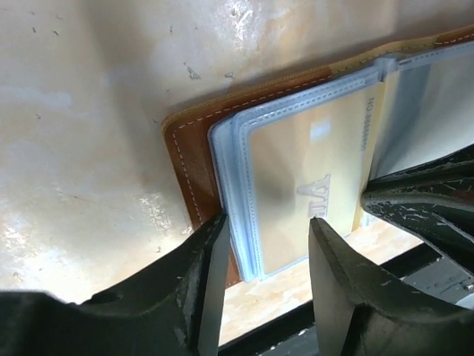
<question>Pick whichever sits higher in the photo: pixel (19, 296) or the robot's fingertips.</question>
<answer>The robot's fingertips</answer>
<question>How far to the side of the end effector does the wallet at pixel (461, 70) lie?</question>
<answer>8 cm right</answer>
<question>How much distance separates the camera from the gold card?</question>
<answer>Approx. 14 cm</answer>
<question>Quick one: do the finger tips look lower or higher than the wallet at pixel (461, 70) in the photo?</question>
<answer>Lower</answer>
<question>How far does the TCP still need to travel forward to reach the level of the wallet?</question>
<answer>Approx. 5 cm</answer>
